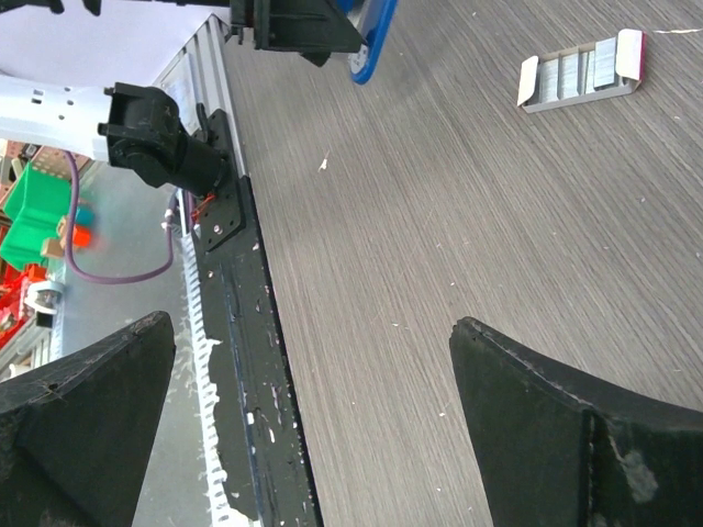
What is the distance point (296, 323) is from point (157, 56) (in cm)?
57.3

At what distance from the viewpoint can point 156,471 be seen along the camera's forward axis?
1.678ft

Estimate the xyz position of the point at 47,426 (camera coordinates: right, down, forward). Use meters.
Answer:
(-0.052, 0.028, 0.077)

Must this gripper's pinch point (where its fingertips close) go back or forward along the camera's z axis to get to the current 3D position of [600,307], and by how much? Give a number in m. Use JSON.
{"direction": "forward", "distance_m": 0.150}

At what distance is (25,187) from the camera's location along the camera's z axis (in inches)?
32.63

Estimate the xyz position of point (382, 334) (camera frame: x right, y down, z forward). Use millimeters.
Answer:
(25, 57, 387)

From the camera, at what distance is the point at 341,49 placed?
375 mm

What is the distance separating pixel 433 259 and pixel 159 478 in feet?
1.267

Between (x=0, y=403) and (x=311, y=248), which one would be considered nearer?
(x=0, y=403)

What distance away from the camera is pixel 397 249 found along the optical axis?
1.319ft

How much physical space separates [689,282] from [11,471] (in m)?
0.318

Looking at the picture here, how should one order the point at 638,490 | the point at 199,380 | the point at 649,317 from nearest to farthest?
the point at 638,490 → the point at 649,317 → the point at 199,380

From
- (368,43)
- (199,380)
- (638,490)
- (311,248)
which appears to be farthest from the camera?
(199,380)

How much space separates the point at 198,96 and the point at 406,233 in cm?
45.4

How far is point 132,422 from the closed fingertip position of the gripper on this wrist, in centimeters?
5.8

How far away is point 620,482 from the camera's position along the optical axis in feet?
0.227

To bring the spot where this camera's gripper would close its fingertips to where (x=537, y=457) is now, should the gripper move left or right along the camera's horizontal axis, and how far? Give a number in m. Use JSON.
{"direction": "right", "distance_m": 0.049}

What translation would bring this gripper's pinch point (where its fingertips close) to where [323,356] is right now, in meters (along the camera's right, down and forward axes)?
(-0.012, 0.062, 0.270)

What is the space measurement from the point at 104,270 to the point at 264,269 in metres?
0.378

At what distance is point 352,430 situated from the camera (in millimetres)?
380

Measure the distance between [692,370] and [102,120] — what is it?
1.681 ft

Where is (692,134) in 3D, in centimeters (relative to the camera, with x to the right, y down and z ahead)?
(20.2, -7.7, 29.5)

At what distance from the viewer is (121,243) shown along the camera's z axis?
0.716 meters

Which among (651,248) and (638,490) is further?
(651,248)

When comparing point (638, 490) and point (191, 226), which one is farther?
point (191, 226)

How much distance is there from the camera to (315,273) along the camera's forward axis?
45.1cm

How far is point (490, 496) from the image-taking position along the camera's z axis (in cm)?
11.9
